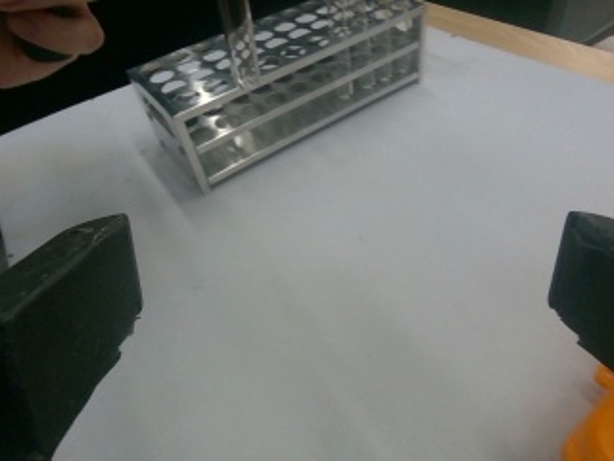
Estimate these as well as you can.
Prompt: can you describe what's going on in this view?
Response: a metal rack with rows of round holes stands on a pale surface, with some clear glass tubes in it. two dark gripper jaws come in from the left and right edges, and part of a hand shows at the top left. there's also a bit of something bright at the lower right.

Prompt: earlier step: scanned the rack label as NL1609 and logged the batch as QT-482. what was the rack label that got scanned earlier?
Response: the rack label was NL1609.

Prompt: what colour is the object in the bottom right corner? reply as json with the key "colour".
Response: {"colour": "orange"}

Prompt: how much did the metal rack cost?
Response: i can't tell the rack's price from a photo.

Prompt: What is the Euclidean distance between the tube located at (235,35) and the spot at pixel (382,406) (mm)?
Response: 256mm

